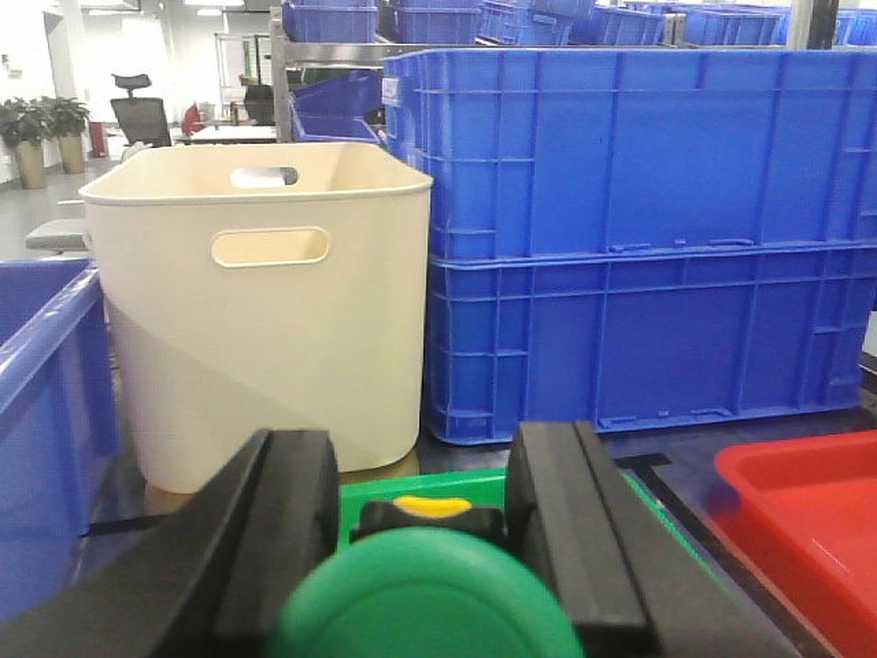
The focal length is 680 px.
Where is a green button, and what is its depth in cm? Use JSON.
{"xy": [424, 605], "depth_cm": 7.4}
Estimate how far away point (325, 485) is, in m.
0.104
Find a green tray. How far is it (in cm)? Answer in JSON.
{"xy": [474, 488], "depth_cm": 47.2}
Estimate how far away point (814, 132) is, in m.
0.552
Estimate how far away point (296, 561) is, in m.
0.084
